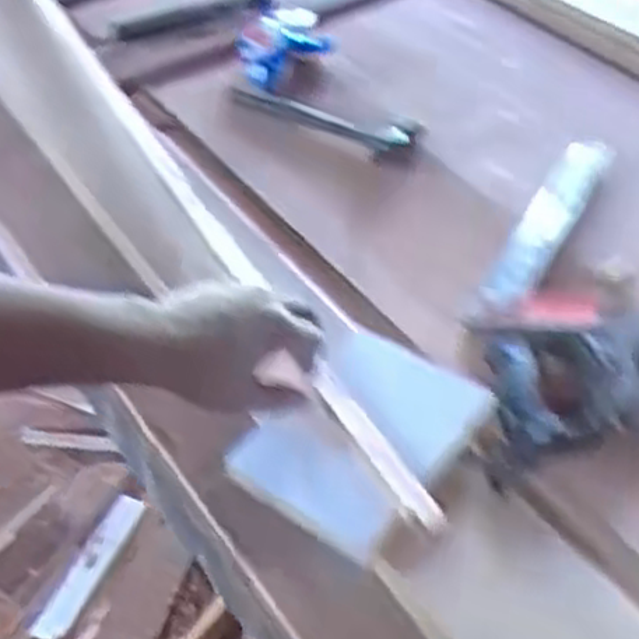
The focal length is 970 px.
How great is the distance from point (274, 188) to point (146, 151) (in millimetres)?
150

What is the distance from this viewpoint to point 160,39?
1.440m

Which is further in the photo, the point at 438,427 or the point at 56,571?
the point at 56,571

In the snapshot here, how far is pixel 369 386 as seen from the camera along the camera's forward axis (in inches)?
32.67

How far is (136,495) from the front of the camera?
6.142ft

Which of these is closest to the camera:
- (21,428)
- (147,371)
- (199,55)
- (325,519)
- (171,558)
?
(147,371)

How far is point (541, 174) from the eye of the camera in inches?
40.86

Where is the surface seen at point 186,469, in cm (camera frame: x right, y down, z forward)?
(-11.9, 13.4, 88.4)

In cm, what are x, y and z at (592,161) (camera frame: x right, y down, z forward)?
(30.3, -17.5, 105.7)

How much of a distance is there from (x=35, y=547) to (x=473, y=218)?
1.190 m

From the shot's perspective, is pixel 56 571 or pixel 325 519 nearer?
pixel 325 519

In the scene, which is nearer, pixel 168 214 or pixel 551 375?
pixel 551 375

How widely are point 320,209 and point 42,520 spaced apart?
1.076 metres

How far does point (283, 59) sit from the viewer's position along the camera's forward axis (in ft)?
4.061

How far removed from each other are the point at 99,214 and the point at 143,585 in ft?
2.885

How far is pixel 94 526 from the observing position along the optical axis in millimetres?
1849

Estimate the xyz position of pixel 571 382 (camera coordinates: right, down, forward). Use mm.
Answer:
(207, 52, 794)

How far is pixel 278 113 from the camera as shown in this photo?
1180mm

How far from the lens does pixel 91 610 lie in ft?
5.621

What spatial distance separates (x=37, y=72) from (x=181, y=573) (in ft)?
2.925

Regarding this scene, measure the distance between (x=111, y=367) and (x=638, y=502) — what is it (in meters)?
0.394

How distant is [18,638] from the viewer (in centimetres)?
170.3

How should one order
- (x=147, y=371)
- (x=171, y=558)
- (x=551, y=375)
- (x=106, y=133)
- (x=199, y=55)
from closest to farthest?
(x=147, y=371) → (x=551, y=375) → (x=106, y=133) → (x=199, y=55) → (x=171, y=558)
